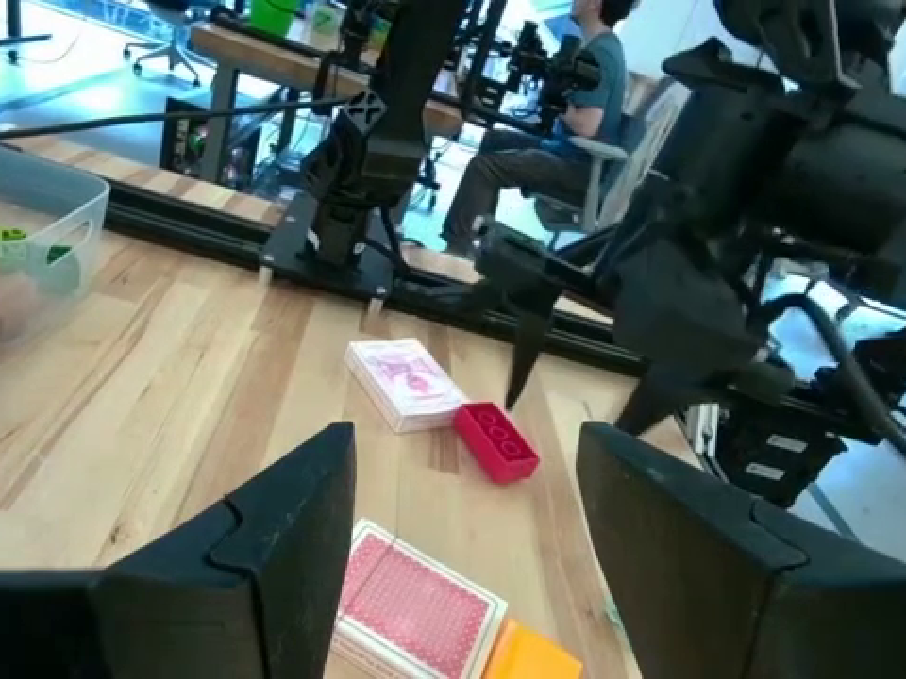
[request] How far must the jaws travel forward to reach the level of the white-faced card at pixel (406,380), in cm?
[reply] 33.9
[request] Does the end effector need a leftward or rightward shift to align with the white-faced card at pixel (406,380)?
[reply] left
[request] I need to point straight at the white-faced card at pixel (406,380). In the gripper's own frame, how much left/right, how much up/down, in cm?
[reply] left: 2.3, then down: 13.1
